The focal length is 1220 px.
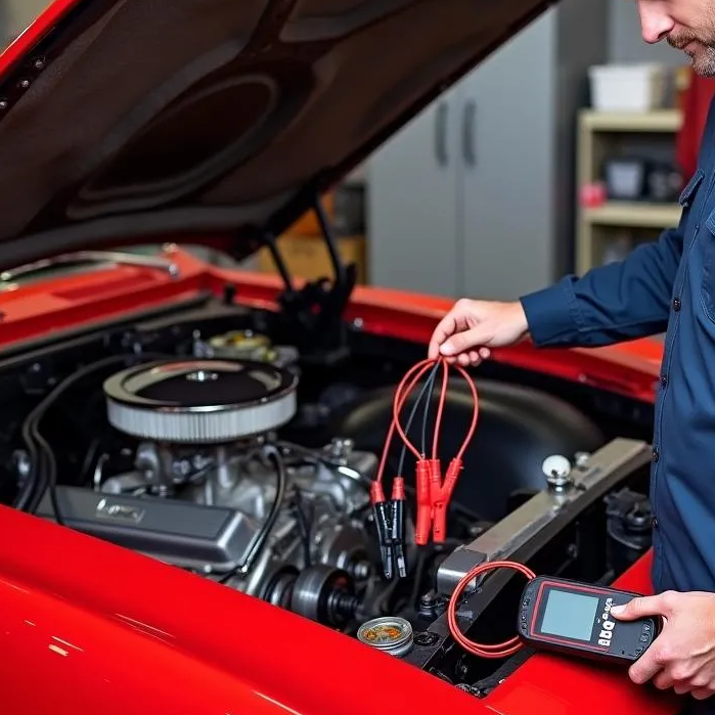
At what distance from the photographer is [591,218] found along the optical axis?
5.47 m

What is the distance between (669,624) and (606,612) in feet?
0.33

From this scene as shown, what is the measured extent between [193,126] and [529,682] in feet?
3.92

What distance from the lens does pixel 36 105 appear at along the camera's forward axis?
1648 millimetres

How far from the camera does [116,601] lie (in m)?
1.39

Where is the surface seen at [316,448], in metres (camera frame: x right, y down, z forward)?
(-0.07, 0.16, 2.18)

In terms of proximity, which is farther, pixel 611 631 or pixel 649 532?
pixel 649 532

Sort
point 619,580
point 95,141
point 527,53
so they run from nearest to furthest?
point 619,580 → point 95,141 → point 527,53

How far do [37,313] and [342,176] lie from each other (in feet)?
2.23

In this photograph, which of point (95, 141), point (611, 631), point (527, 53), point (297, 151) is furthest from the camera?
point (527, 53)

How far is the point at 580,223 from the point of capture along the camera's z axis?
5.60m

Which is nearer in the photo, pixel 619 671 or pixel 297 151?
pixel 619 671

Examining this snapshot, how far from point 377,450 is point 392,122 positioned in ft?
2.39

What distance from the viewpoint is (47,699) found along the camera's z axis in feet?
4.43

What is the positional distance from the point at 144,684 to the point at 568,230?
15.8 feet

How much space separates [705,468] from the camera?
1277 millimetres

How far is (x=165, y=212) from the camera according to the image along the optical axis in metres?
2.39

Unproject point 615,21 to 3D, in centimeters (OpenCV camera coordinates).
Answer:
(126, -164, 587)

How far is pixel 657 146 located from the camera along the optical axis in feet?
19.1

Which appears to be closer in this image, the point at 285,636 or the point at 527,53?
the point at 285,636

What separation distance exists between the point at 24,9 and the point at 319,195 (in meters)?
6.11

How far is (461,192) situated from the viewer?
576 centimetres

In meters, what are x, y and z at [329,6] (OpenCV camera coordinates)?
(-0.04, -0.55, 1.90)
